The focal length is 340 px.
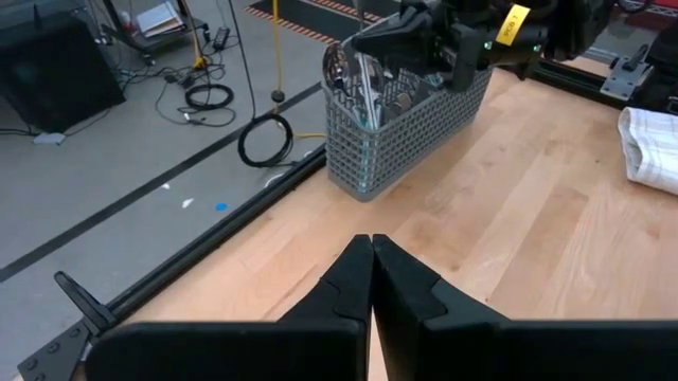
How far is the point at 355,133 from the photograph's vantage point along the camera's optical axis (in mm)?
418

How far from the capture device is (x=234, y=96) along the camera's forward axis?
2.15 m

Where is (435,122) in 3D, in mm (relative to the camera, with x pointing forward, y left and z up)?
(518, -142, 109)

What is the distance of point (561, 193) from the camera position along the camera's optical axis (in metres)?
0.52

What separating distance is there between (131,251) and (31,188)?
713 mm

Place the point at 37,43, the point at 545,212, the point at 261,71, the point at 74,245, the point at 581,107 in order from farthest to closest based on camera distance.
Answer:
the point at 261,71 > the point at 37,43 > the point at 74,245 > the point at 581,107 > the point at 545,212

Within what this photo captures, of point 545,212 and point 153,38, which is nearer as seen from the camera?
point 545,212

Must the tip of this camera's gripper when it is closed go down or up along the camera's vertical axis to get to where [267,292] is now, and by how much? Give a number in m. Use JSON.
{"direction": "down", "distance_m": 0.097}

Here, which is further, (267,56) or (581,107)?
(267,56)

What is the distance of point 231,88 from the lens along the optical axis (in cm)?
222.2

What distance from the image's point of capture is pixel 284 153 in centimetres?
172.7

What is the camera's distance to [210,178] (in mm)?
1679

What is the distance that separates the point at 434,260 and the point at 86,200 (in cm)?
173.7

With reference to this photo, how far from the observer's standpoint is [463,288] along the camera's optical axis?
1.353ft

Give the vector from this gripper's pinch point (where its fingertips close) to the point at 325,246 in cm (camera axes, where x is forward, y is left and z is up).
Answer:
(34.1, 3.1, -4.9)

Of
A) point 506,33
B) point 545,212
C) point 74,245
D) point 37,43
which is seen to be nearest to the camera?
point 506,33

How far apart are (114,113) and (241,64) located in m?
0.88

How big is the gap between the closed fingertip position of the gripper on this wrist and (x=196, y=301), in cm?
35.5

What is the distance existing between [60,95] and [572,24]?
2331 mm

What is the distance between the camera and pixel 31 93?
1.74 metres

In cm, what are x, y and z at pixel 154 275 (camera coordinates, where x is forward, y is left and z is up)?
(40.5, 22.2, -9.7)

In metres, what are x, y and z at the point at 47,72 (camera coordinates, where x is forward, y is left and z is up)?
(1.747, 1.514, 0.626)

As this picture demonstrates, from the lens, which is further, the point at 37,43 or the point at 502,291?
the point at 37,43

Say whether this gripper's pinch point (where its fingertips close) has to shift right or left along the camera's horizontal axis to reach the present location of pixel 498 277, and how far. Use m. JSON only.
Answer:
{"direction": "right", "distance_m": 0.183}

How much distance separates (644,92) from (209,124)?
188.9 centimetres

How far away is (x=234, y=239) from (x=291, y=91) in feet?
6.15

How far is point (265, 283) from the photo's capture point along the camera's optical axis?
0.41 metres
